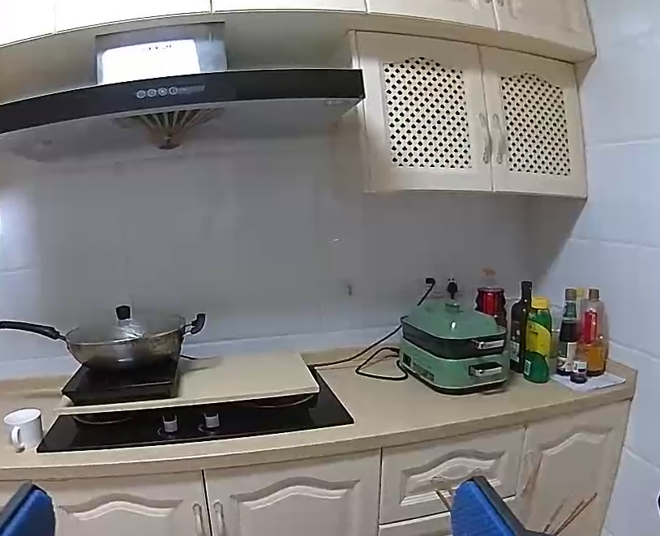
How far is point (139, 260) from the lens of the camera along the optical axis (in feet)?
4.725

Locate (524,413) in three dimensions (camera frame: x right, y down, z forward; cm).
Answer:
(49.2, 34.1, 114.1)

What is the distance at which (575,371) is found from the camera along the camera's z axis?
4.271 feet

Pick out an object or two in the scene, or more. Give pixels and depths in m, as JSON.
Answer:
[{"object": "green cooker", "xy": [453, 347], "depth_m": 1.243}, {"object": "kitchen counter", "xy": [413, 412], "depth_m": 1.162}, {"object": "white mug", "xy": [23, 428], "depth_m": 0.936}]

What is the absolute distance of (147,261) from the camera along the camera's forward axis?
4.744 ft

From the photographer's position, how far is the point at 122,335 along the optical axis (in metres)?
1.153

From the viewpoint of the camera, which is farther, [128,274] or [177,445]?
[128,274]

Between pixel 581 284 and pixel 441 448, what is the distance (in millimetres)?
777

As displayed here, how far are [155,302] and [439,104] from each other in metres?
1.012

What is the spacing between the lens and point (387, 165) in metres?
1.266

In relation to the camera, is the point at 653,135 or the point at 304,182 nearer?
the point at 653,135

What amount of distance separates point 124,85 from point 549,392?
1.271 m

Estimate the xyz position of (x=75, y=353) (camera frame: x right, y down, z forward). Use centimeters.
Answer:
(-61.8, 19.6, 109.3)

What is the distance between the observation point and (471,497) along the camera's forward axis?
101mm

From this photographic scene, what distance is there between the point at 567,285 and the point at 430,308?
1.751 feet

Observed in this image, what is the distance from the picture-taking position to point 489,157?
1.336 meters

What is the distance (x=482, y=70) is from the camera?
1310mm

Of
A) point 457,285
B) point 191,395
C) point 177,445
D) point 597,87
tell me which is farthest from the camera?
point 457,285
